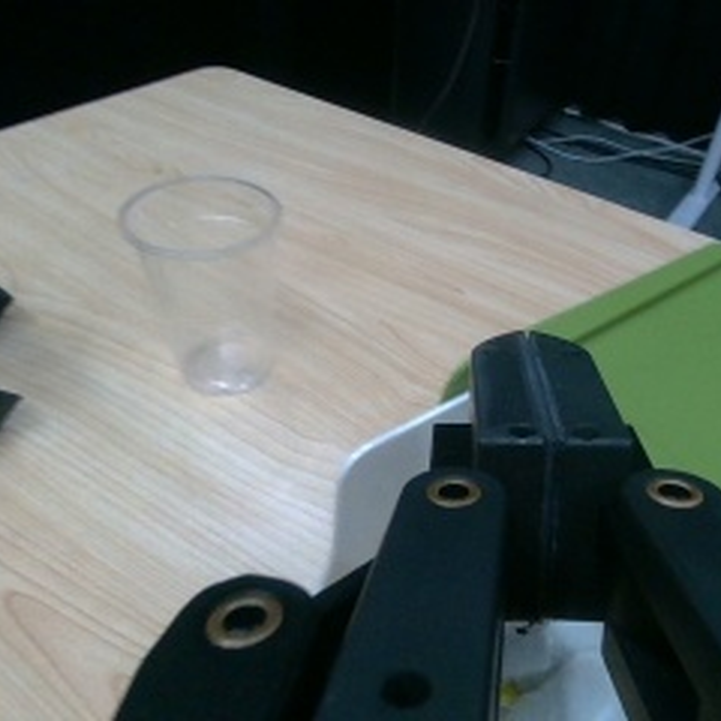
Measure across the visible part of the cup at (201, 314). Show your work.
True span ≈ 10.7 cm
Opposite edges: (201, 178), (201, 392)
Span in the image = 392 − 178 = 214 px
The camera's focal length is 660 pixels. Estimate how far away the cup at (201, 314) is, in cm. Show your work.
Depth = focal length × true span / span in the image = 660 × 10.7 / 214 = 33.0 cm
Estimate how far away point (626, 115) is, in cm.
224.3
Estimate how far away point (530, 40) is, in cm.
169.7
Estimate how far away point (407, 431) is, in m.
0.18
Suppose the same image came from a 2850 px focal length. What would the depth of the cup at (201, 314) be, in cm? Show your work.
Depth = focal length × true span / span in the image = 2850 × 10.7 / 214 = 142.5 cm
